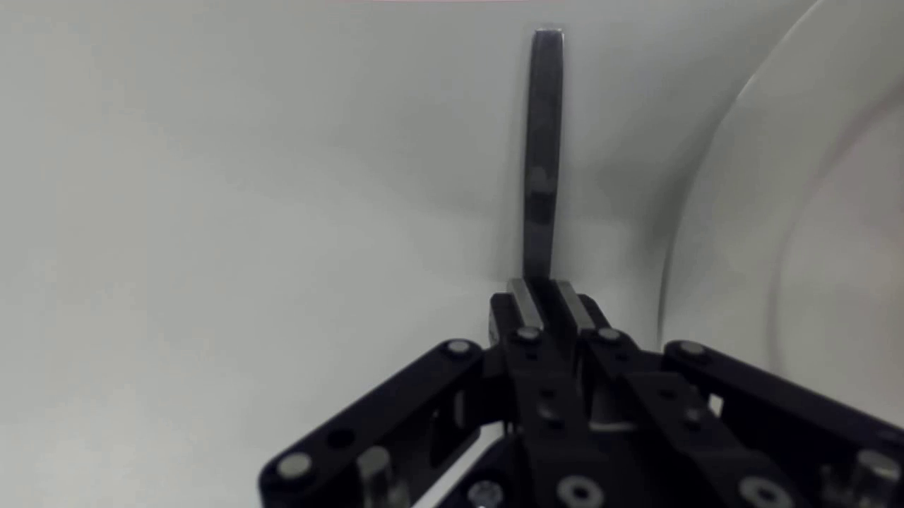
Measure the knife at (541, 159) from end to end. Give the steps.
Actual size ≈ 8.2 cm
Edges: (535, 278), (548, 30)
Size in pixels = √((548 - 535)² + (278 - 30)²) = 248 px
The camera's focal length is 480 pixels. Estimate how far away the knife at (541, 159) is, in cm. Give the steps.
Depth = focal length · actual size / size in pixels = 480 · 8.2 / 248 = 15.9 cm
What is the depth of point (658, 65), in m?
0.16
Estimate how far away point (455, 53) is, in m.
0.16
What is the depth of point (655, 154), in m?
0.17
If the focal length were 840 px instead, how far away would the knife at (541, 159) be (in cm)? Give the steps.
Depth = focal length · actual size / size in pixels = 840 · 8.2 / 248 = 27.8 cm
